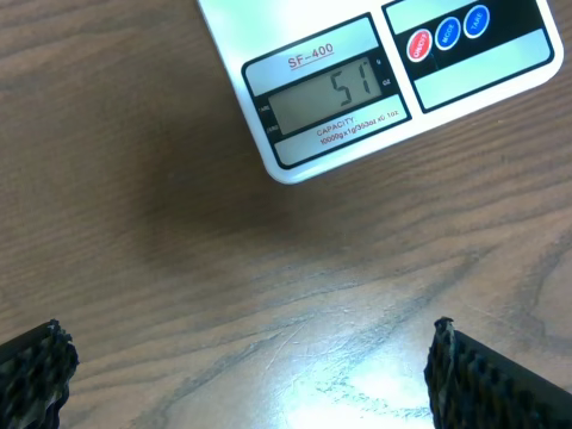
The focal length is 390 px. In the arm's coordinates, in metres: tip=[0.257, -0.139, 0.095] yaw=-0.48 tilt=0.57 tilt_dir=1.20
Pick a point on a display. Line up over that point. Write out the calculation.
Display: pixel (343, 87)
Going straight down, the gripper lands at: (262, 302)
Offset right in the image ≈ 0.039 m
Offset up in the image ≈ 0.104 m
Image right, in the arm's axes = (cos(yaw), sin(yaw)) = (cos(-0.48), sin(-0.48)) = (0.887, -0.462)
Image up, in the arm's axes = (-sin(yaw), cos(yaw)) = (0.462, 0.887)
Move = offset right × image right + offset up × image up = 0.039 × (0.887, -0.462) + 0.104 × (0.462, 0.887) = (0.083, 0.074) m
Goal = tip + move = (0.257, -0.139) + (0.083, 0.074) = (0.340, -0.065) m
Distance to move = √(0.083² + 0.074²) = 0.111 m
Lined up already (within 0.02 m)? 0.111 ≥ 0.02, so no
